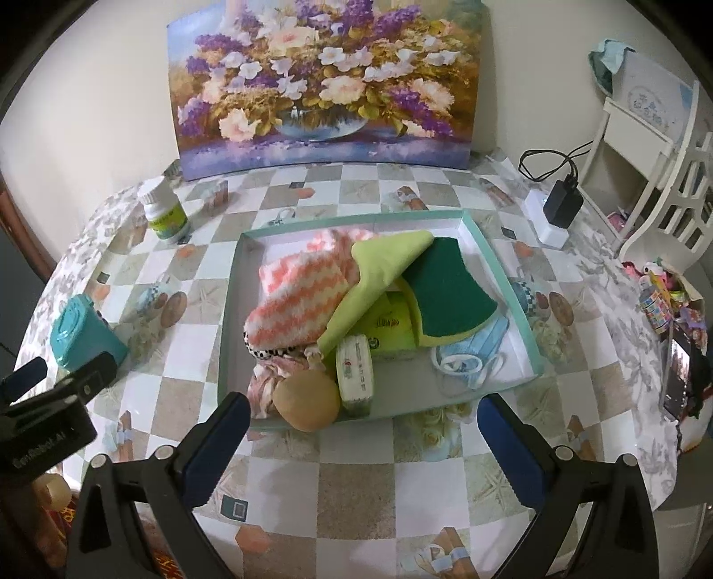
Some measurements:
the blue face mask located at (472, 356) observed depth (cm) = 22.0
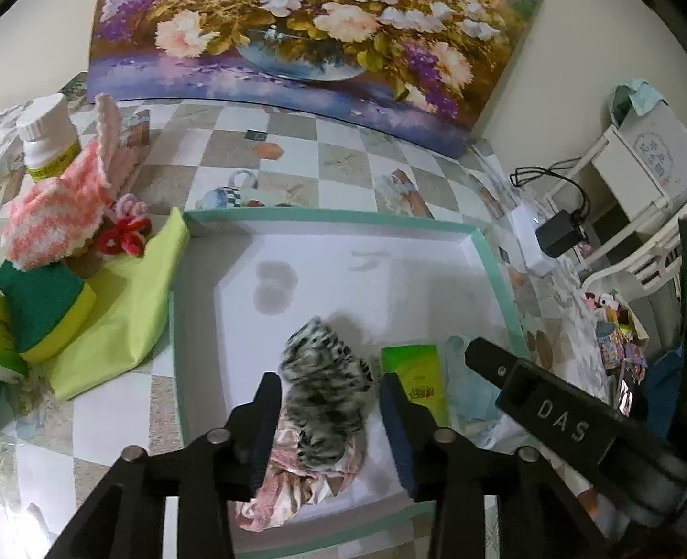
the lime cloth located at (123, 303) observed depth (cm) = 16.6
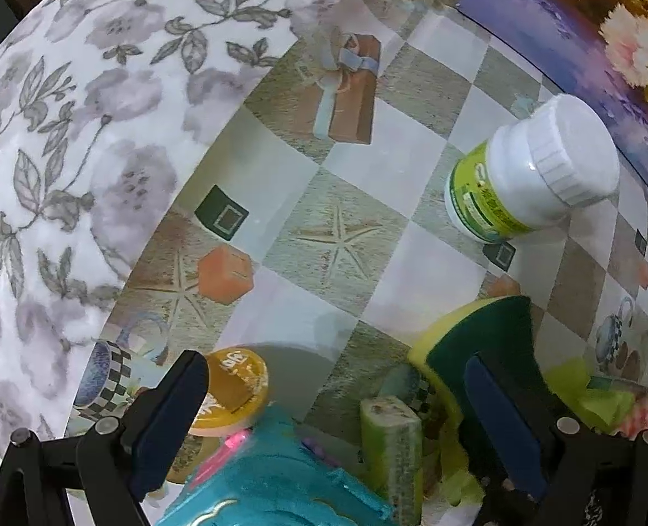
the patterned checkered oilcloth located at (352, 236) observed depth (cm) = 19.1
